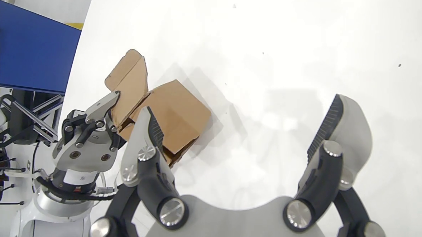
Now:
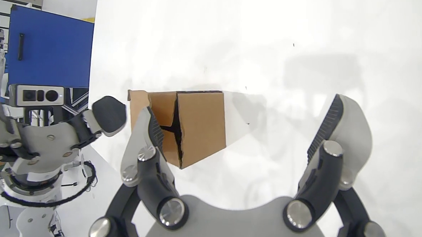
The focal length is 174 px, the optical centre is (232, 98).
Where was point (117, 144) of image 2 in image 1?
hidden
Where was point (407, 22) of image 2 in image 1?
[336, 39]
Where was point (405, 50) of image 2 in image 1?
[335, 57]
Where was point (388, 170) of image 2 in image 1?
hidden
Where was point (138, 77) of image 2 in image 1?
hidden
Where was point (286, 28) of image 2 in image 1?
[260, 41]
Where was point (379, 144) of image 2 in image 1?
hidden
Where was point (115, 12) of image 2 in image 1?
[111, 17]
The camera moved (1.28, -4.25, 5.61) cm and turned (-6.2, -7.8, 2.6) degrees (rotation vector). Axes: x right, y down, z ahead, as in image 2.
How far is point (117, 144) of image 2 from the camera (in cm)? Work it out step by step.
In image 1: hidden, so can't triangulate
Depth ≈ 41.4 cm
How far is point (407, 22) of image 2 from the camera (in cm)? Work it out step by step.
In image 1: (336, 39)
Lens distortion: too large to triangulate
Depth ≈ 14.3 cm
